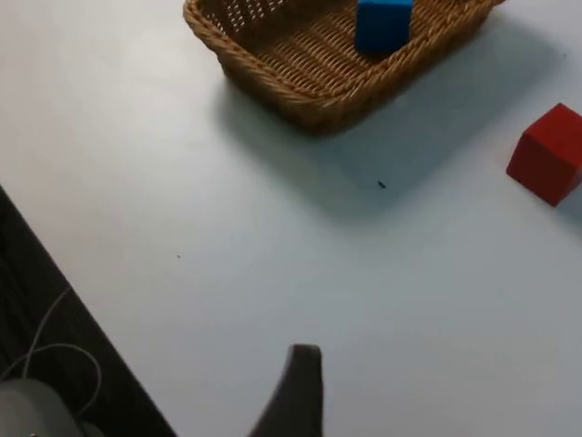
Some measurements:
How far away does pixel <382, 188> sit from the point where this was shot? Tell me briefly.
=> Somewhere near 48.0 cm.
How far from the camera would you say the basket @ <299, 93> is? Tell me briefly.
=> Maybe 44.9 cm.
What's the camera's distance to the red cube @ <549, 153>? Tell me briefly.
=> Estimated at 43.6 cm.
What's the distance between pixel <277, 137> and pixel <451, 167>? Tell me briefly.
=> approx 15.6 cm
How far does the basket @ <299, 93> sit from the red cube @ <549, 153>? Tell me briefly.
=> Roughly 19.7 cm in a straight line.
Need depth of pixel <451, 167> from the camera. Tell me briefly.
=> It's 49.2 cm away.
